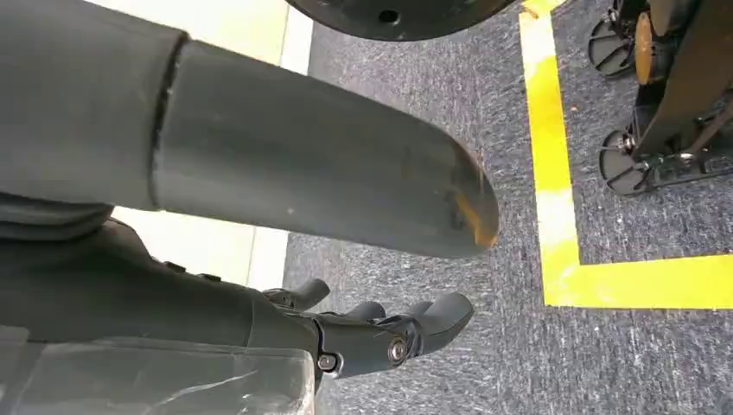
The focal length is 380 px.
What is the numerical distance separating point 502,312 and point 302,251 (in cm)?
73.0

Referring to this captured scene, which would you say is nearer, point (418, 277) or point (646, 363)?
point (646, 363)

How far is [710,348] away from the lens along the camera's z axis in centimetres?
39.8

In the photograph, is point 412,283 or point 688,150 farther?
point 412,283

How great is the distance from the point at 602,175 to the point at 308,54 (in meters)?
1.256

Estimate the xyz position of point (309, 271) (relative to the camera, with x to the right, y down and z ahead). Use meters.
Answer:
(-0.173, 0.184, 1.130)

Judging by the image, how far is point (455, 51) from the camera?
0.807m

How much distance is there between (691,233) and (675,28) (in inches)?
11.56

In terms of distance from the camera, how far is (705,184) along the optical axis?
0.425m

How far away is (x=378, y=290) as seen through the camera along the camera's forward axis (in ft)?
2.825

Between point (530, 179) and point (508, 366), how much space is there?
296 mm

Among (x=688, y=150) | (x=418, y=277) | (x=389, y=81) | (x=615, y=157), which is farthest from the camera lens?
(x=389, y=81)

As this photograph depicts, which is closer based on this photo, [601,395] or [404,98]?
[601,395]

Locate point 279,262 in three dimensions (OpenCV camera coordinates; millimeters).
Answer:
(-298, 178, 1274)

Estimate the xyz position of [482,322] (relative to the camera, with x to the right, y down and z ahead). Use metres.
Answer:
(0.194, 0.188, 0.626)

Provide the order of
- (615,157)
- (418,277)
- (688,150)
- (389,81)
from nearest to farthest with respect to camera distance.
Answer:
(688,150), (615,157), (418,277), (389,81)

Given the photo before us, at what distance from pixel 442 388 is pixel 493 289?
8.13 inches

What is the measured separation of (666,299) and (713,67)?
0.288 m

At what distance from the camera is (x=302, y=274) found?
117.2 centimetres

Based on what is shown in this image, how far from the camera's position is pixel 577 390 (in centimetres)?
48.8

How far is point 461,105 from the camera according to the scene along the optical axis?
76.3 cm

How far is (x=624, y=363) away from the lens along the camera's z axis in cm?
45.5

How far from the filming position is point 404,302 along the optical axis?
31.03 inches
